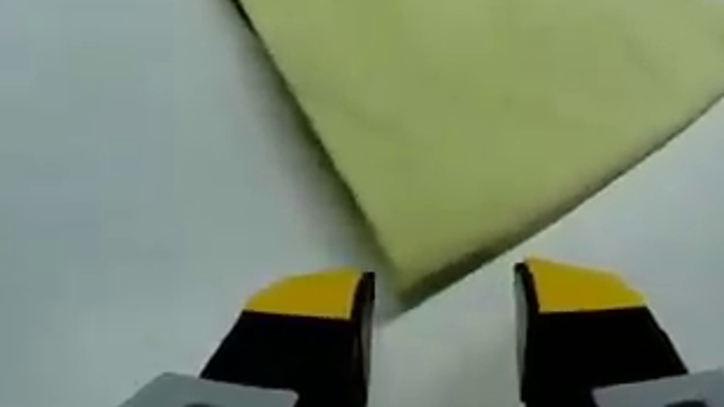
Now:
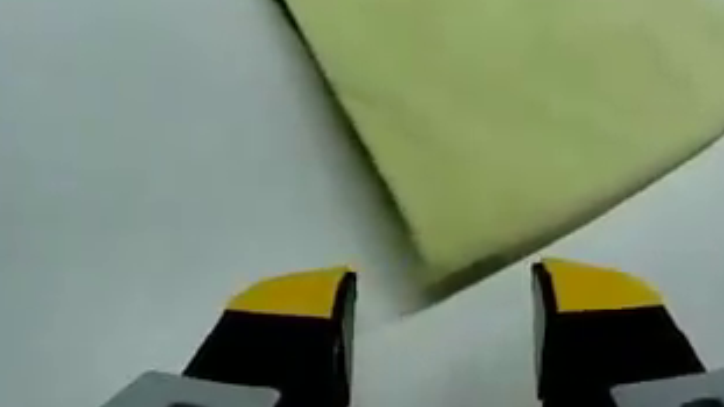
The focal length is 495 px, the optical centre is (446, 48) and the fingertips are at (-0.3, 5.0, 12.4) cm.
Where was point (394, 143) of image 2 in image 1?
[355, 142]
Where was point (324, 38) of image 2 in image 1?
[281, 38]
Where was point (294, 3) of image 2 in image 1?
[249, 3]
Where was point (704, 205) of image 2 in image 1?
[682, 190]
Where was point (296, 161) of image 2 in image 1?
[256, 165]
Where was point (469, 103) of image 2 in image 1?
[432, 97]
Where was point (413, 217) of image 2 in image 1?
[376, 219]
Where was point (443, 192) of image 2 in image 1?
[409, 191]
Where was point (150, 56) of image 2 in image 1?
[106, 66]
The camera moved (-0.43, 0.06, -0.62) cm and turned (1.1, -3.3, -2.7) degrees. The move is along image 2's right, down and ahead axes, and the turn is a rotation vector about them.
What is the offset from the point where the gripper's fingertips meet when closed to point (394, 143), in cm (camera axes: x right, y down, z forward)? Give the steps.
In image 1: (355, 142)
Lens distortion: too large to triangulate
Depth by eye ≈ 17.9 cm
Right of the camera = (x - centre x) · depth / focal length = (394 - 446) · 17.9 / 495 = -1.9 cm
Down from the camera = (y - centre y) · depth / focal length = (143 - 48) · 17.9 / 495 = 3.4 cm
From the fingertips = (right, down, depth) - fingertips = (-1.9, 3.4, 17.9) - (-0.3, 5.0, 12.4) = (-1.6, -1.6, 5.5) cm
Would the fingertips close on that exact spot? no
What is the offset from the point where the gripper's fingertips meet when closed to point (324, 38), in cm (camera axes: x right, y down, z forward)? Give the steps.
In image 1: (281, 38)
Lens distortion: too large to triangulate
Depth by eye ≈ 21.0 cm
Right of the camera = (x - centre x) · depth / focal length = (324 - 446) · 21.0 / 495 = -5.2 cm
Down from the camera = (y - centre y) · depth / focal length = (38 - 48) · 21.0 / 495 = -0.4 cm
From the fingertips = (right, down, depth) - fingertips = (-5.2, -0.4, 21.0) - (-0.3, 5.0, 12.4) = (-4.9, -5.4, 8.6) cm
Would the fingertips close on that exact spot? no
